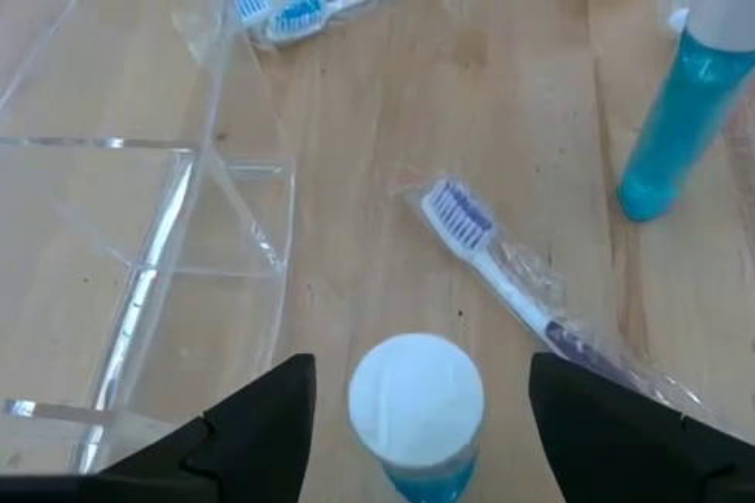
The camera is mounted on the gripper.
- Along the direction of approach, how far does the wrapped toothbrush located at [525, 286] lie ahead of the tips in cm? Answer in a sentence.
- For the fingertips to be even with the wrapped toothbrush located at [525, 286], the arm must advance 7.2 cm.
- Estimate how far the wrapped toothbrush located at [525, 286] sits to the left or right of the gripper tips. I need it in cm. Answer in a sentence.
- The left/right displacement of the wrapped toothbrush located at [525, 286] relative to the tool tip is 4.4 cm to the right.
